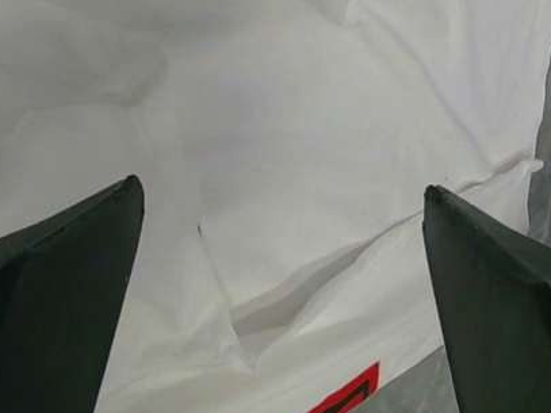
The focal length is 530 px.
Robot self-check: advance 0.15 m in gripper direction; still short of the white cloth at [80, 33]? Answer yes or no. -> no
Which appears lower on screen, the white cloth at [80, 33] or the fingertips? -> The fingertips are lower in the shot.
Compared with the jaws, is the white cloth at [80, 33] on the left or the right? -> Pretty sure it's left.
